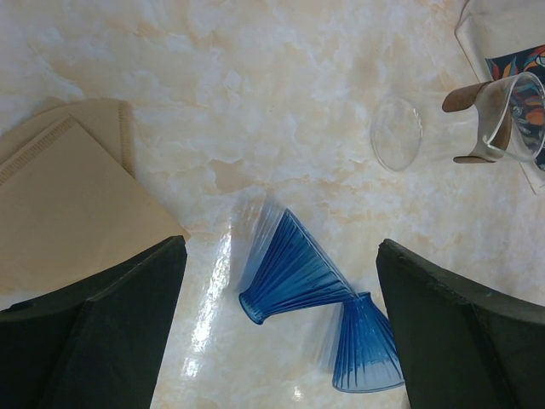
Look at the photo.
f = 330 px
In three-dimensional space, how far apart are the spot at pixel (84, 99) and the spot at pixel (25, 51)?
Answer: 0.041m
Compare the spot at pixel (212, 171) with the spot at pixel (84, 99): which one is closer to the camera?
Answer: The spot at pixel (84, 99)
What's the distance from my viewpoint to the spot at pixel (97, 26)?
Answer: 0.226m
